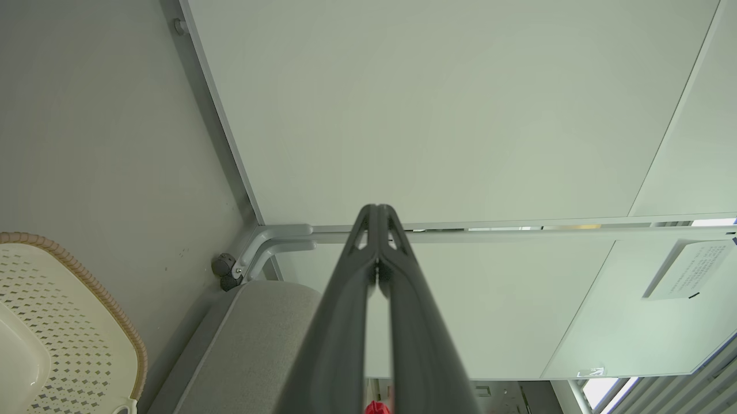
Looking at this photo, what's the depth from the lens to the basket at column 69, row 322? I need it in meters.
Maybe 0.35 meters.
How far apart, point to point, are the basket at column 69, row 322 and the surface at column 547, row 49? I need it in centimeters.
My estimate is 96 centimeters.
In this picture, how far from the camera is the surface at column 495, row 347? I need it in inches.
Close to 50 inches.
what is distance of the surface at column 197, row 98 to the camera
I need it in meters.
Close to 0.74 meters.
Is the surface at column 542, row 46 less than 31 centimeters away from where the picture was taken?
No.
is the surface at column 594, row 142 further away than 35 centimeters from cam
Yes.
